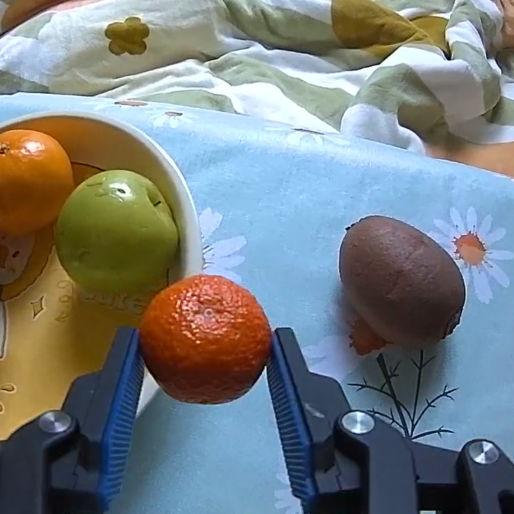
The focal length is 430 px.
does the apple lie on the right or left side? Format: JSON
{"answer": "left"}

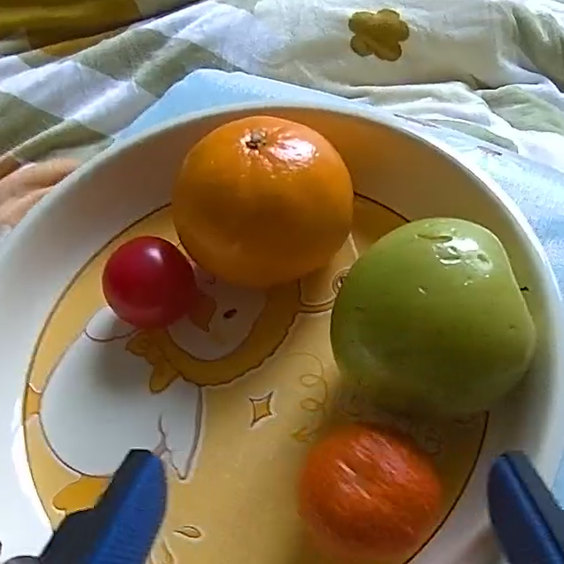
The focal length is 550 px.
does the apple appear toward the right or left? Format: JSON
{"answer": "right"}

